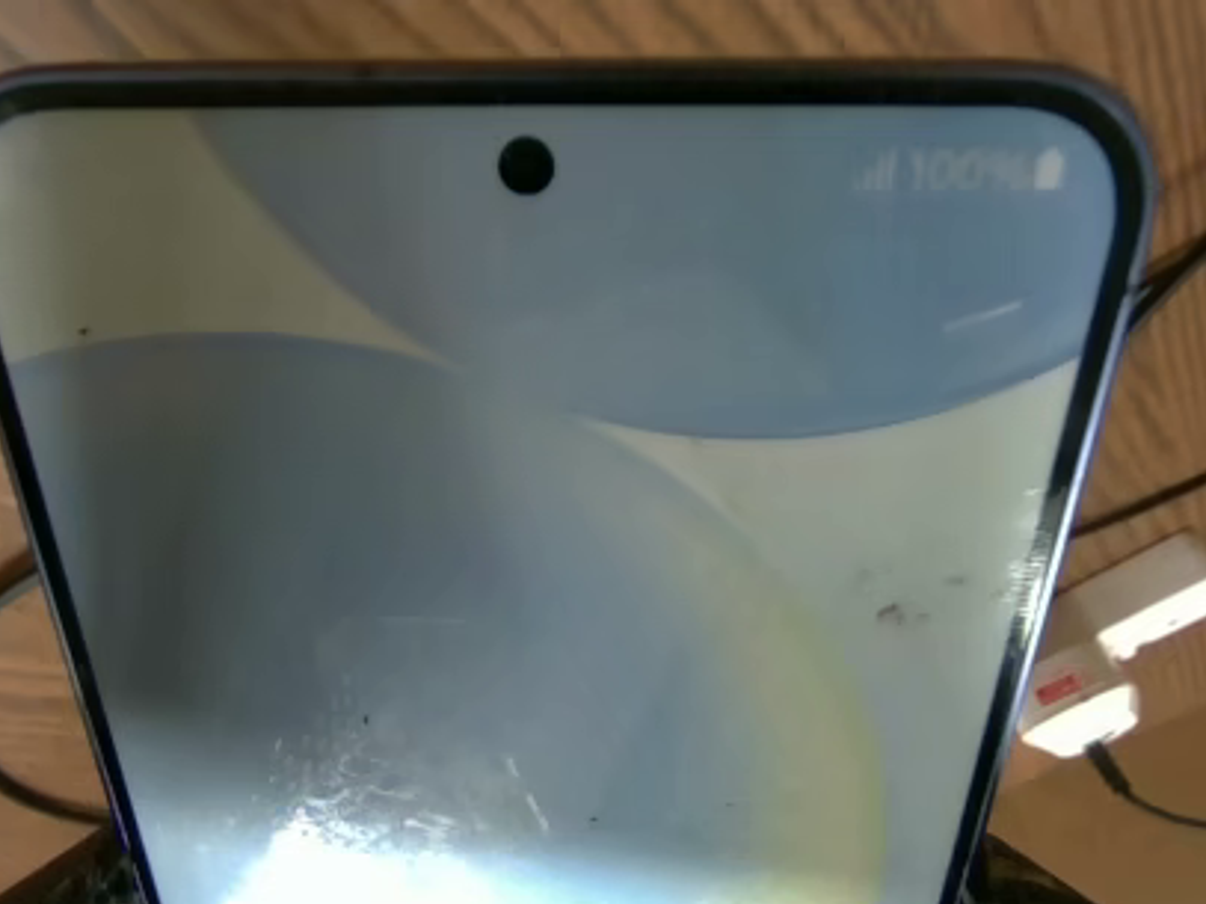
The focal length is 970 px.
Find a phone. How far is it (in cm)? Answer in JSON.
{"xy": [543, 380], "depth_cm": 6.2}
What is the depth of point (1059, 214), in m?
0.056
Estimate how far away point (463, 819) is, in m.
0.082
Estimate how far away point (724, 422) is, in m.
0.063
